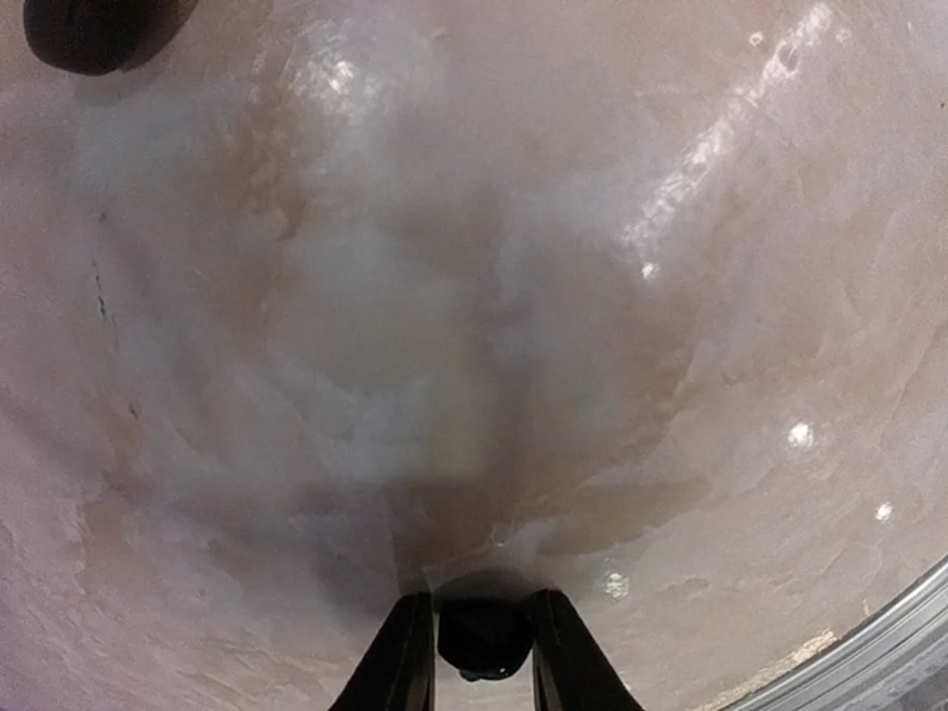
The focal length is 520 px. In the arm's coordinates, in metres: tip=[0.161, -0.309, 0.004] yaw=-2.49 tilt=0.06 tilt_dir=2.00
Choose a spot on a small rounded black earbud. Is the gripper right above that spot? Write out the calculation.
Small rounded black earbud: at (480, 637)
Where the gripper would land: (481, 615)
Offset right in the picture ≈ 0.000 m
Offset up in the picture ≈ 0.006 m (measured in the arm's xy plane; from this camera angle, the point appears below the landing spot)
Picture right, in the arm's axes = (cos(yaw), sin(yaw)) = (cos(-2.49), sin(-2.49)) = (-0.795, -0.606)
Picture up, in the arm's axes = (-sin(yaw), cos(yaw)) = (0.606, -0.795)
Move = offset right * picture right + offset up * picture up = 0.000 * (-0.795, -0.606) + 0.006 * (0.606, -0.795) = (0.004, -0.005) m
Goal = tip + move = (0.161, -0.309) + (0.004, -0.005) = (0.165, -0.314) m
Length of the move = sqrt(0.004^2 + (-0.005)^2) = 0.006 m
Lined up (within 0.02 m)? 0.006 < 0.02, so yes
